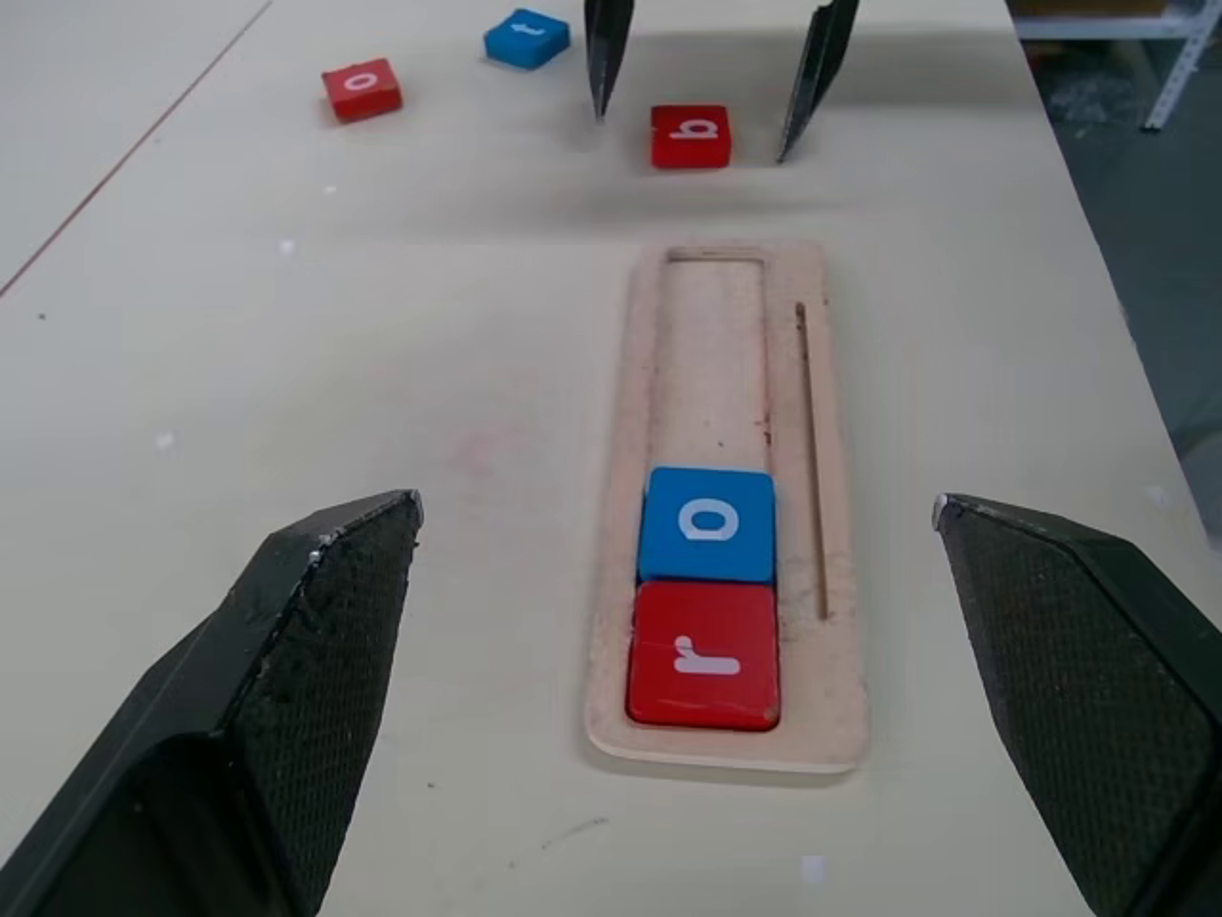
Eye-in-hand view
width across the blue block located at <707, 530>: 3.1 cm
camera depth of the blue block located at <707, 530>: 17.5 cm
